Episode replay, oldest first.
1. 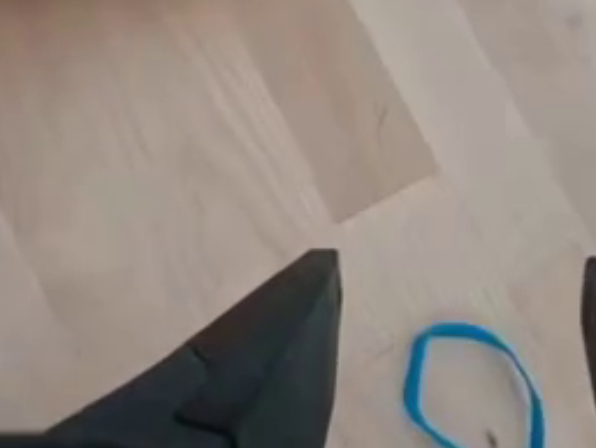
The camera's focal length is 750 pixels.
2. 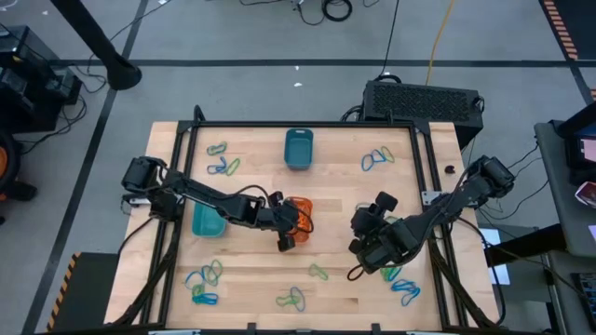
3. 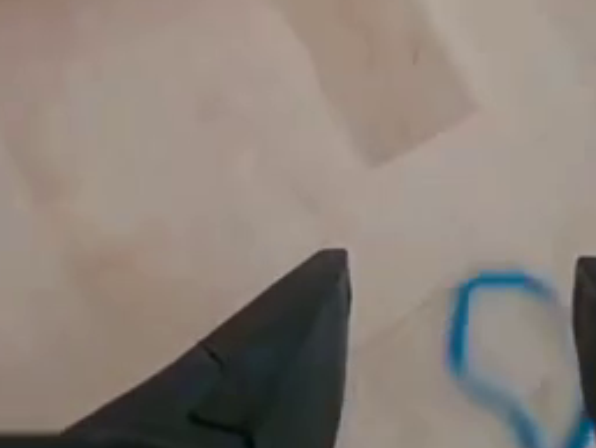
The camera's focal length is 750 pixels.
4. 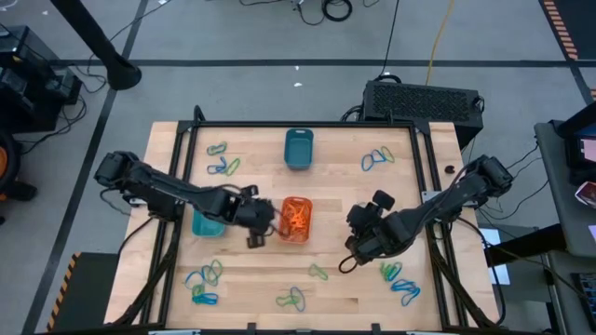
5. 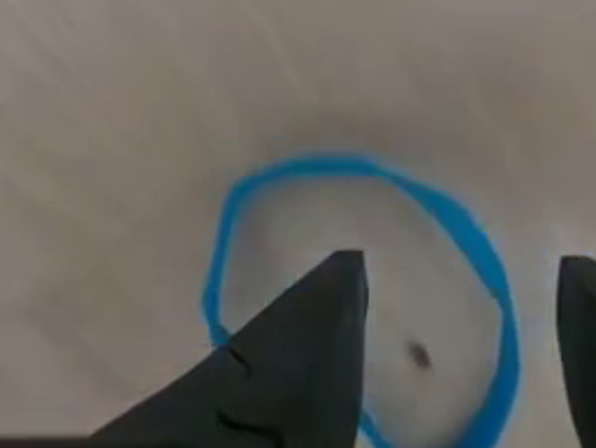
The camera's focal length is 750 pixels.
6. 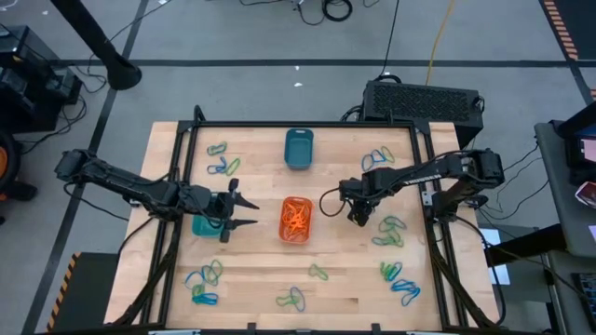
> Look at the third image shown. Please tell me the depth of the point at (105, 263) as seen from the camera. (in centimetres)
about 22.5 cm
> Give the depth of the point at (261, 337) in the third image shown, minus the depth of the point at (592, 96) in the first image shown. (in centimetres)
-23.3 cm
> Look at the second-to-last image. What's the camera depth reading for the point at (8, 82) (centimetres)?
about 11.7 cm
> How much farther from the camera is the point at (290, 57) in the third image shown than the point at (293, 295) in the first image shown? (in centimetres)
15.7 cm
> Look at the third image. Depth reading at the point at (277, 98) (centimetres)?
about 24.2 cm
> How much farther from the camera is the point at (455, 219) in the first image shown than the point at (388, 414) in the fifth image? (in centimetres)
13.9 cm
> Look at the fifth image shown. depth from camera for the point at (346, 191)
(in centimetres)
about 12.3 cm
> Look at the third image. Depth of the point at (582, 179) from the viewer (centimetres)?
about 26.0 cm
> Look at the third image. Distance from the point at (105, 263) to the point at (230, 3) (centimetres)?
about 9.0 cm
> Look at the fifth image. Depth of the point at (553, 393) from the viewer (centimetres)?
about 13.6 cm
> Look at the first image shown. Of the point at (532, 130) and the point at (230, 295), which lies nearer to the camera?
the point at (230, 295)
